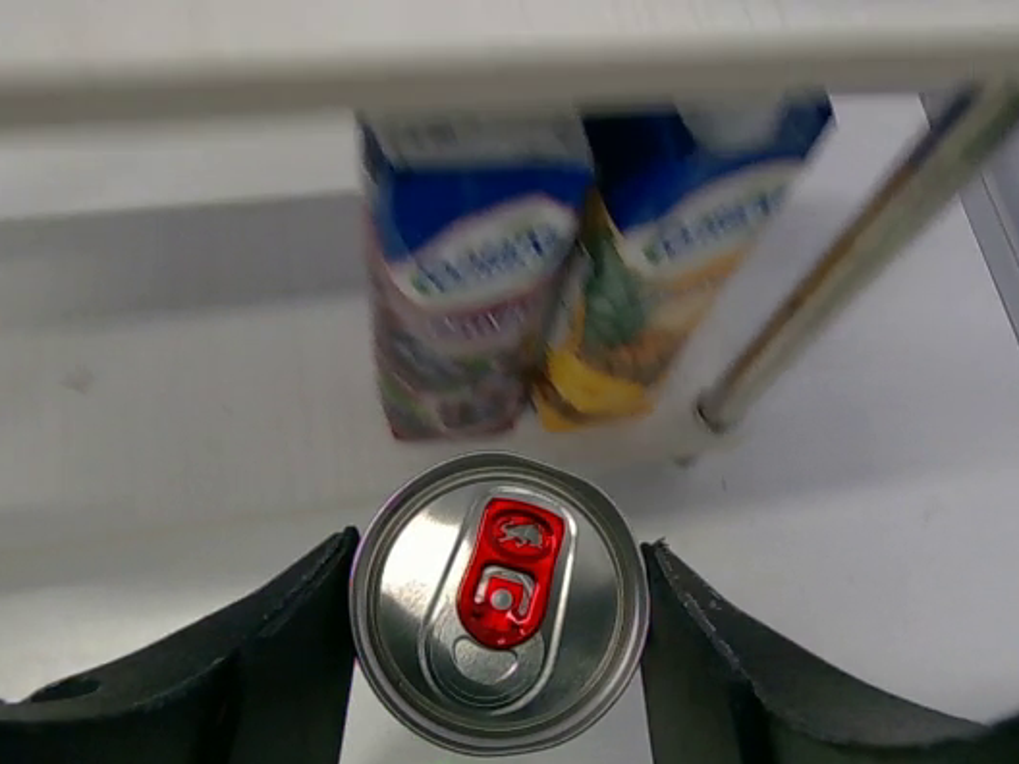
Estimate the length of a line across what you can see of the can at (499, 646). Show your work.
Real size ≈ 5.1 cm
Endpoints: (499, 454), (499, 753)
Apparent size = 753 − 454 = 299 px
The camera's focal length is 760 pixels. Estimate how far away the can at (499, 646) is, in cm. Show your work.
Depth = focal length × real size ÷ apparent size = 760 × 5.1 ÷ 299 = 13.0 cm
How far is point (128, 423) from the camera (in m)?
0.398
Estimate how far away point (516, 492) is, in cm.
13.4
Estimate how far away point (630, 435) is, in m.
0.434
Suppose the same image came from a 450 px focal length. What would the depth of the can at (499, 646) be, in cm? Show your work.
Depth = focal length × real size ÷ apparent size = 450 × 5.1 ÷ 299 = 7.7 cm
